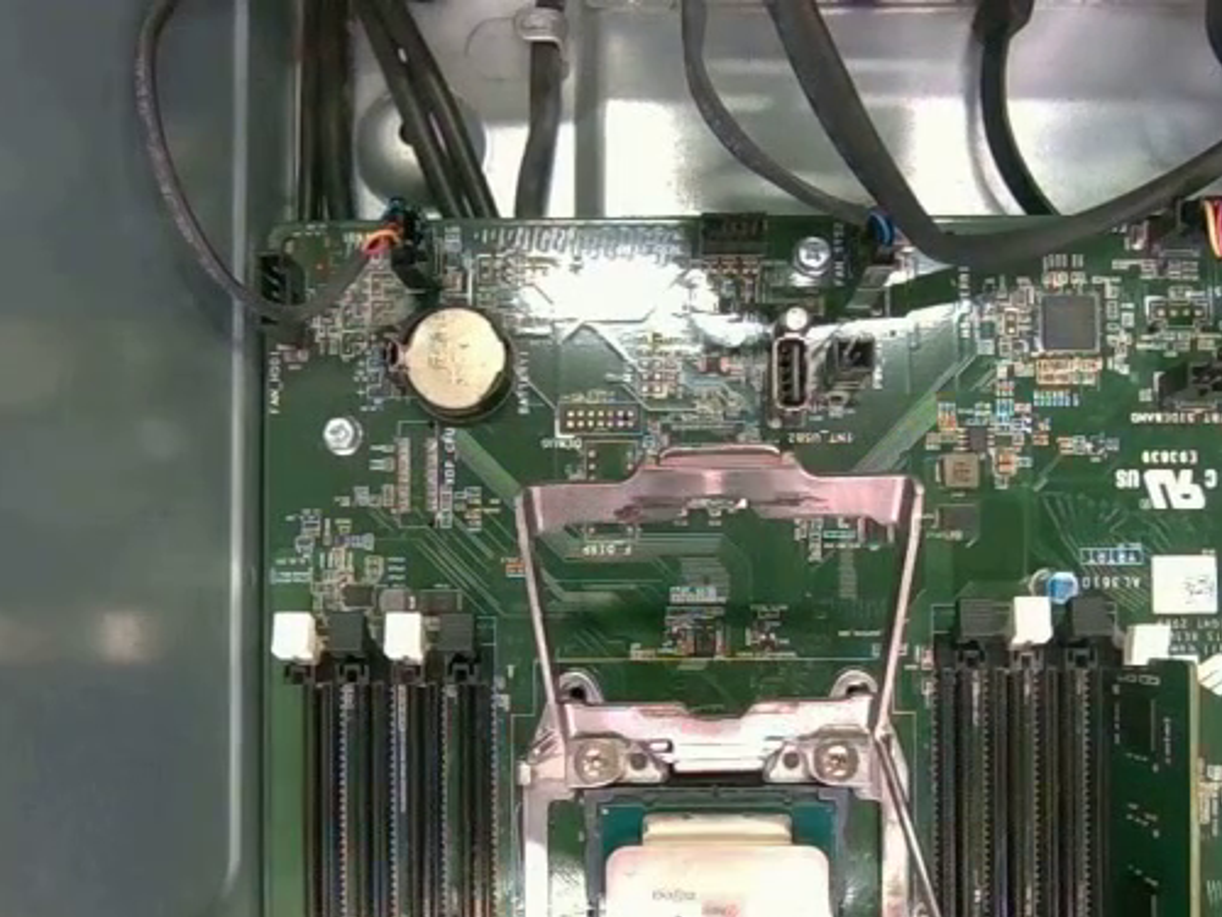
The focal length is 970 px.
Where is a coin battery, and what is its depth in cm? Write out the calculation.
Position in the image: (450, 360)
Edges: (416, 318), (496, 407)
Span in the image = √((496 - 416)² + (407 - 318)²) = 120 px
Actual span ≈ 2.3 cm
Distance = focal length · actual span / span in the image = 970 · 2.3 / 120 = 18.6 cm
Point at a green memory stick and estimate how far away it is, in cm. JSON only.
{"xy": [1152, 857], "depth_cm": 17.2}
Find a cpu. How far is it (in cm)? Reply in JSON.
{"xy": [707, 866], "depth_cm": 18.3}
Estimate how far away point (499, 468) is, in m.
0.195
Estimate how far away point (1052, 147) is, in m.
0.209
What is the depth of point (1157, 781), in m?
0.170
